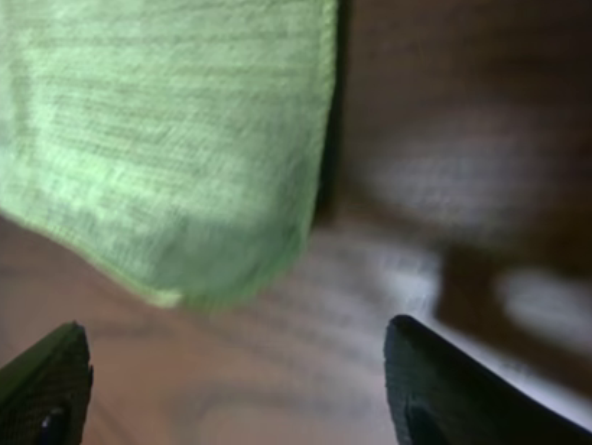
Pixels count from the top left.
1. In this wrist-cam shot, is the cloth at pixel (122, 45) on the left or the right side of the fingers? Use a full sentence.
To line up with the cloth at pixel (122, 45), the gripper must shift left.
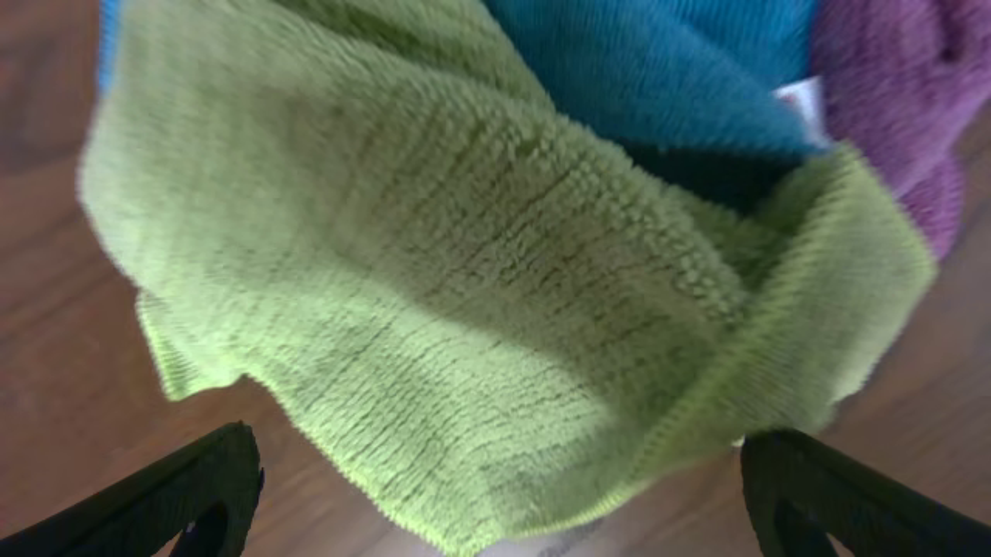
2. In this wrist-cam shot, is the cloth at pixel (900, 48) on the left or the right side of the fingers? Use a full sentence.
To line up with the cloth at pixel (900, 48), the gripper must shift right.
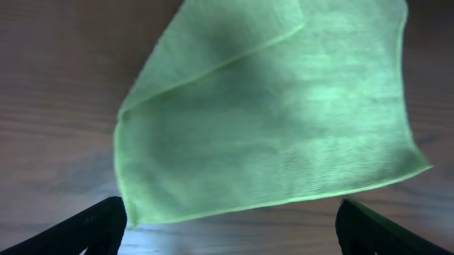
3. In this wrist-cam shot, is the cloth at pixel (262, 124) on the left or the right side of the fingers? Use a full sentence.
To line up with the cloth at pixel (262, 124), the gripper must shift right.
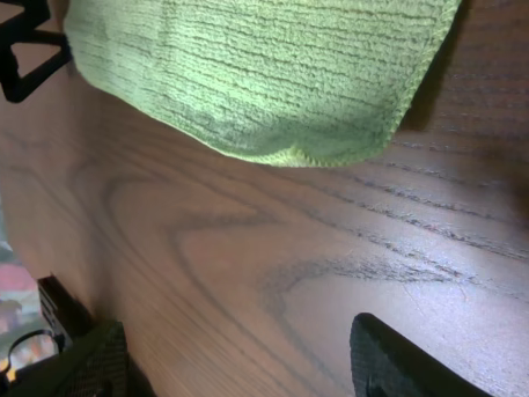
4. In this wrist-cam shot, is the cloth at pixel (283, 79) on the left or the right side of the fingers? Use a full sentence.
To line up with the cloth at pixel (283, 79), the gripper must shift right.
